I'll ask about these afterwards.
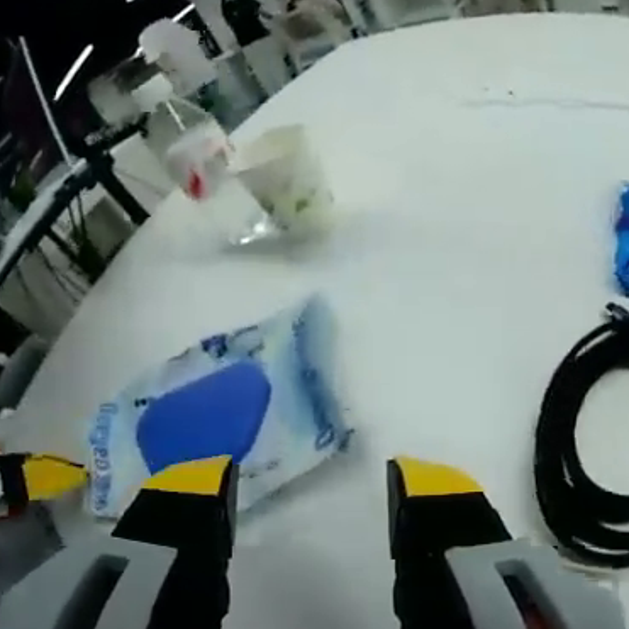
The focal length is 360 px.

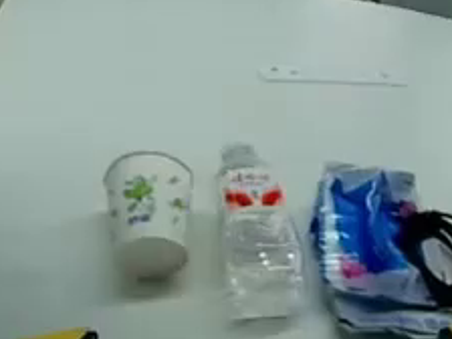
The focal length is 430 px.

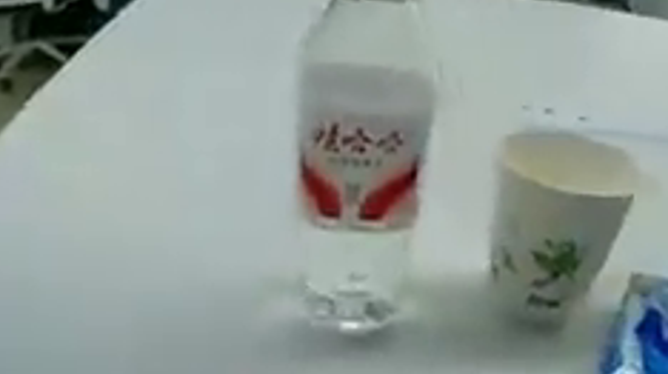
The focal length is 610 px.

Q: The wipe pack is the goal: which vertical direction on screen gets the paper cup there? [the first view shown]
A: down
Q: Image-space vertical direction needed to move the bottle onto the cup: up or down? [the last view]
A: down
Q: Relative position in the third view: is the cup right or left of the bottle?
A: right
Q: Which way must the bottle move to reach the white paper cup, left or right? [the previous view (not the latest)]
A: left
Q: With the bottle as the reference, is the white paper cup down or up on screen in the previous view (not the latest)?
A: up
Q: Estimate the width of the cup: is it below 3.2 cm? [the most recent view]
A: No.
